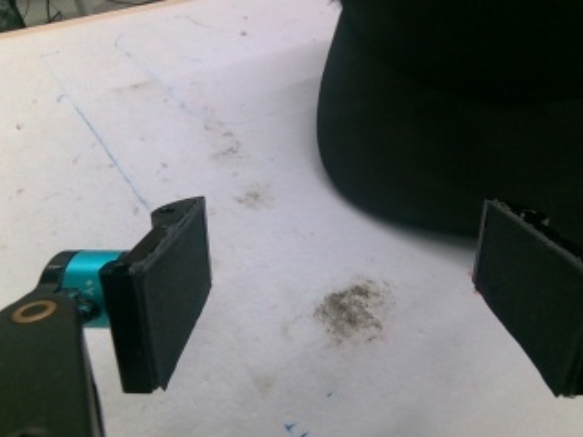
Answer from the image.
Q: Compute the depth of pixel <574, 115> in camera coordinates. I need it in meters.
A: 0.206 meters
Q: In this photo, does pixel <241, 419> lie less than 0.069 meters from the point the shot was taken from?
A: no
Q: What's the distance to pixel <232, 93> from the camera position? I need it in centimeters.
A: 26.1 centimeters
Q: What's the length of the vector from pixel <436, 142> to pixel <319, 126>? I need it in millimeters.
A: 66 millimeters
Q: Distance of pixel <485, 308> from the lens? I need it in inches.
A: 5.9 inches
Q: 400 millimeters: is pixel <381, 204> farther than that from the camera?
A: no
